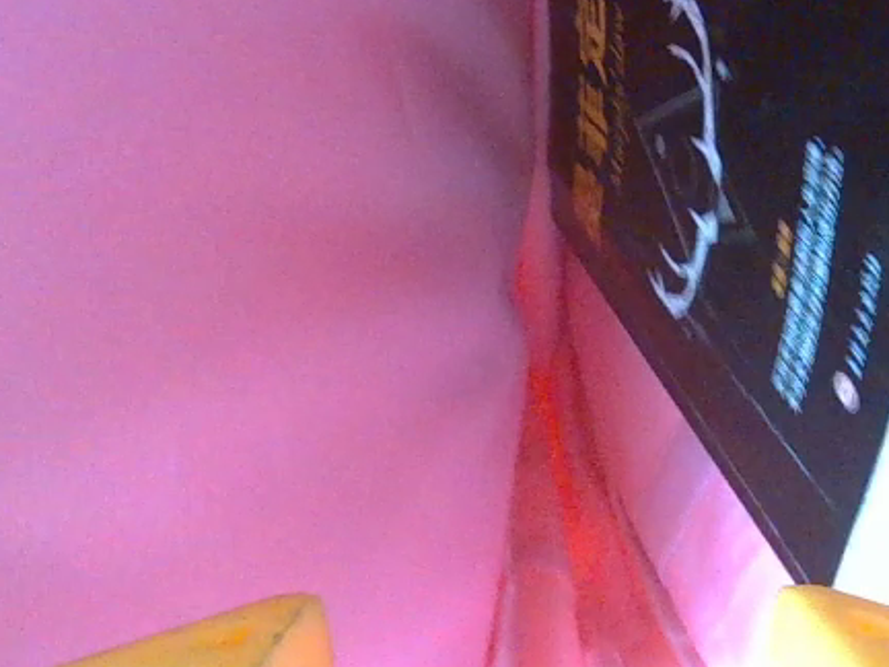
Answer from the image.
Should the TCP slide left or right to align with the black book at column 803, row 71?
Right
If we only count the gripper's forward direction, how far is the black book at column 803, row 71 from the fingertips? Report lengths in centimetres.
8.1 cm
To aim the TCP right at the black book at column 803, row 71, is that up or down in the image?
Up
